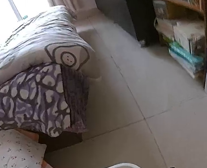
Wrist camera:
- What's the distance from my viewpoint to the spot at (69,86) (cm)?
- 54.5 cm.
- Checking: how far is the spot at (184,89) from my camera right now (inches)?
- 30.1 in.
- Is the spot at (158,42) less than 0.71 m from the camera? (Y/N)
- N.
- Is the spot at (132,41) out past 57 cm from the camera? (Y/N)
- Y.
